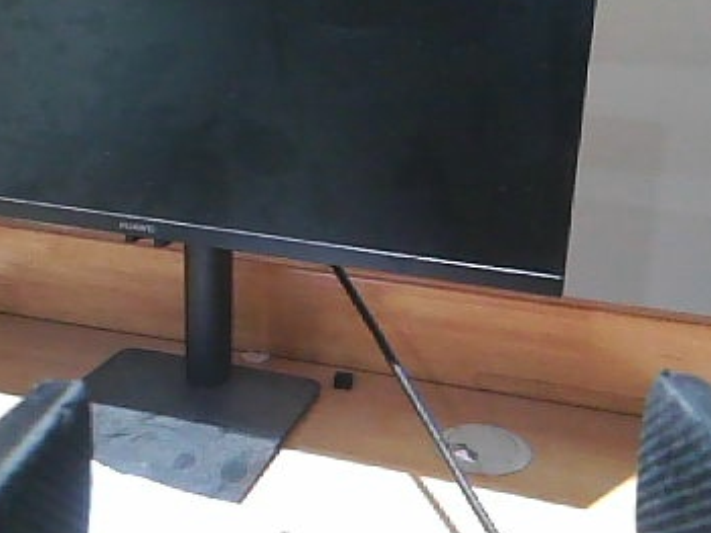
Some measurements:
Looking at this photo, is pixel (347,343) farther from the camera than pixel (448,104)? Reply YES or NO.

YES.

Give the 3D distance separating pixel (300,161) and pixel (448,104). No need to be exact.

About 0.10 meters.

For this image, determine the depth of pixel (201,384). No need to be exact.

About 0.77 meters.

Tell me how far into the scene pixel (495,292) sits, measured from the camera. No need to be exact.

About 0.77 meters.

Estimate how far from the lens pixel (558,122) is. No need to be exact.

About 0.55 meters.

